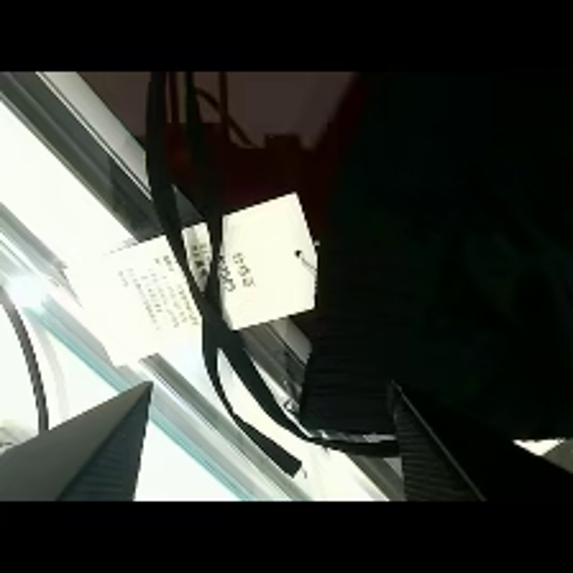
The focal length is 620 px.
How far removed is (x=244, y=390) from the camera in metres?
0.288

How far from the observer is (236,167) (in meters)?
0.247

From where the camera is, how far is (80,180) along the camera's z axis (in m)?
0.246

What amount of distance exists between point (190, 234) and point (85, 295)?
0.053 metres

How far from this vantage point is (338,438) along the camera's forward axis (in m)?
0.293

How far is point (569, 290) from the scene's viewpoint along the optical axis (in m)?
0.266

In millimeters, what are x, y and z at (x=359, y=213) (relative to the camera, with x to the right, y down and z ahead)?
(38, -34, 251)

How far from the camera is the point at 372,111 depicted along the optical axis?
0.787 feet

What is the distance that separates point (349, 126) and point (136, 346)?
13.0 centimetres

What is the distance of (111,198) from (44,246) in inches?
1.37

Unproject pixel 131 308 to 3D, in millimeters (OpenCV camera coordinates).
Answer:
(-58, 5, 264)

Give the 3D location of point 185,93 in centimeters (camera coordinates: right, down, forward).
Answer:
(-3.1, -7.8, 23.6)

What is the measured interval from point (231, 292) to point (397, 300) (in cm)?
7.1

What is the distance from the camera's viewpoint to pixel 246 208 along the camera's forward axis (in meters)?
0.253

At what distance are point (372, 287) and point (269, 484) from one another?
0.121 m

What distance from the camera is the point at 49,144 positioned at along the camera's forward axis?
0.786ft

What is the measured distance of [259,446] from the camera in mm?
301
